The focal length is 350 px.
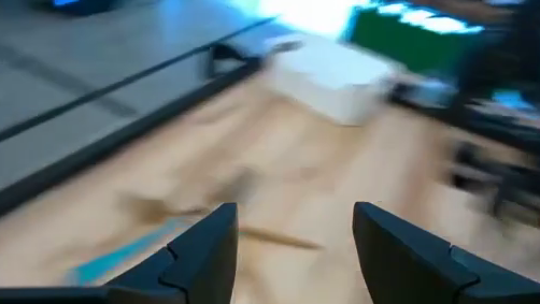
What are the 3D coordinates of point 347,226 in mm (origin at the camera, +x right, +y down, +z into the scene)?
(89, 85, 399)

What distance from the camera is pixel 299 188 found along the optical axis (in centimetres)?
43.7

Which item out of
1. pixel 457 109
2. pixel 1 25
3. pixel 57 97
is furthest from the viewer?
pixel 1 25

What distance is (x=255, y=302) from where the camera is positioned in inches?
12.08

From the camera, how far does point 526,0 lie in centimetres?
47.2

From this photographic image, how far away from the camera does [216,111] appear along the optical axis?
0.55 meters

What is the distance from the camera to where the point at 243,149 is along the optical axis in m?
0.48

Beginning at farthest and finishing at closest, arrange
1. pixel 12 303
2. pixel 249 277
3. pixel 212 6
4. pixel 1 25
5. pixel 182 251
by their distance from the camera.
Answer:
pixel 212 6 > pixel 1 25 > pixel 249 277 > pixel 182 251 > pixel 12 303

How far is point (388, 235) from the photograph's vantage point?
83 mm

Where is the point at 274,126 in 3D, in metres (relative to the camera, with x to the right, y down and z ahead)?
(0.007, -0.040, 0.544)

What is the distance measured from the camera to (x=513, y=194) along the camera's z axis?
1.023 feet

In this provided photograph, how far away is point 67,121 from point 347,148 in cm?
179.5

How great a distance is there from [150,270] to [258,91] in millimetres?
581

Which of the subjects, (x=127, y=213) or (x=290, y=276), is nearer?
(x=290, y=276)

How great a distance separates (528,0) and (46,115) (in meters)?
2.06

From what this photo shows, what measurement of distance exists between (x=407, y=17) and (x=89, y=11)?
2.68 meters

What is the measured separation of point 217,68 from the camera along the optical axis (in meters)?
0.67

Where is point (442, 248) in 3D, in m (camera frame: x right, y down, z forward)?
(0.037, 0.021, 0.074)

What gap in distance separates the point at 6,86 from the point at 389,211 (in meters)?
2.37

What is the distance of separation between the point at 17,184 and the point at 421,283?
39.9 centimetres

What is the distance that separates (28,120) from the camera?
1.78 m

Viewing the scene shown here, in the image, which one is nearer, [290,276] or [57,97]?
[290,276]

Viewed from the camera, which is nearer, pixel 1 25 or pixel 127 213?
pixel 127 213
